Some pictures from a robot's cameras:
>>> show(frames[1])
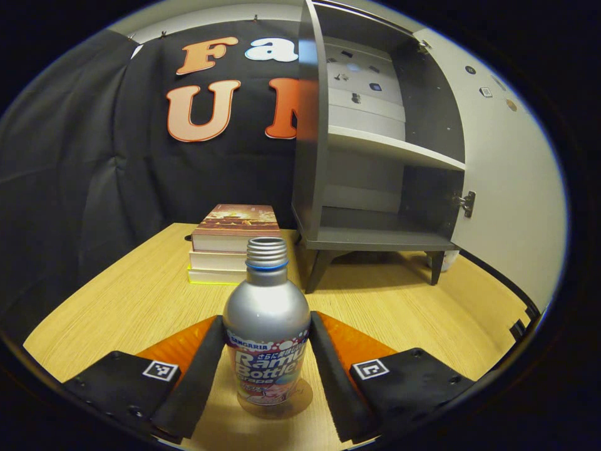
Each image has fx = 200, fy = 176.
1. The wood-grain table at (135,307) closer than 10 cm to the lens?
No
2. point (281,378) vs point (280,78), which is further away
Point (280,78)
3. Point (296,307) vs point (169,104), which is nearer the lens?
Point (296,307)
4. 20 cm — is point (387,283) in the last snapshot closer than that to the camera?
No
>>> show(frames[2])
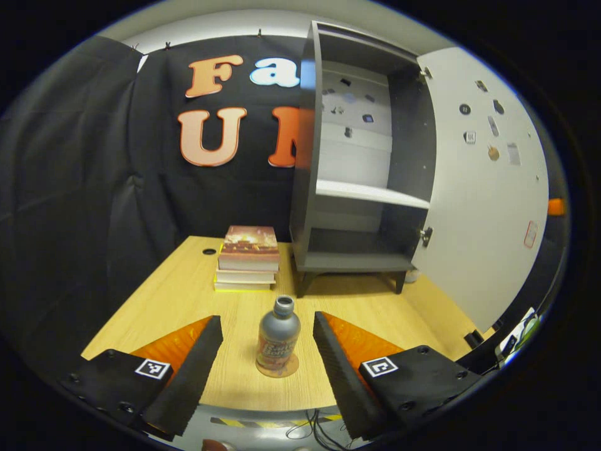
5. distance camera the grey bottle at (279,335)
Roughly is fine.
24 cm
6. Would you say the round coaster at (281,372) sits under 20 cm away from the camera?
No
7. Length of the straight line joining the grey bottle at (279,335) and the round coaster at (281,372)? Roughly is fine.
16 cm
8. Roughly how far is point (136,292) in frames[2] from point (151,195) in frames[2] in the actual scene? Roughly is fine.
60 cm
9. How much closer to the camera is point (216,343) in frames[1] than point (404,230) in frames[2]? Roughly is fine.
52 cm
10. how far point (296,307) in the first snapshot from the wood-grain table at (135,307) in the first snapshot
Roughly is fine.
34 cm
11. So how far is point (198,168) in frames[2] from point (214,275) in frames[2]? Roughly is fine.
56 cm
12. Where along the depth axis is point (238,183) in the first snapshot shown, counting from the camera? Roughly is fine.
72 cm
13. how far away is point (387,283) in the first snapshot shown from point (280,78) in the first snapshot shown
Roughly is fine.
87 cm
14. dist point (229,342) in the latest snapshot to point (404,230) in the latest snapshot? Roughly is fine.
63 cm
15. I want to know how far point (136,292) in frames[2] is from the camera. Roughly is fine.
42 cm
